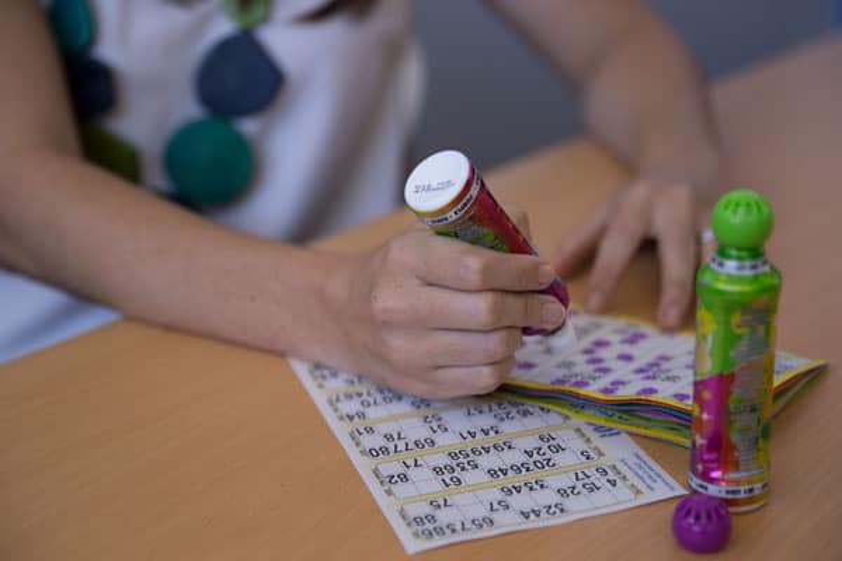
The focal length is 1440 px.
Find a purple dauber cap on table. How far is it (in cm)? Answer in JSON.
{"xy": [702, 523], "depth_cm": 65.7}
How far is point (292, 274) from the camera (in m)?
0.839
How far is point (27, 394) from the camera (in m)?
0.813
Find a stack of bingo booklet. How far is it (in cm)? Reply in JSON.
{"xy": [630, 377], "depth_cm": 78.1}
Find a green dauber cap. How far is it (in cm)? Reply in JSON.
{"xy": [743, 220], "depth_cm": 63.1}
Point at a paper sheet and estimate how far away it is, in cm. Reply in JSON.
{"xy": [479, 462], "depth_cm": 73.1}
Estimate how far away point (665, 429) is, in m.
0.741
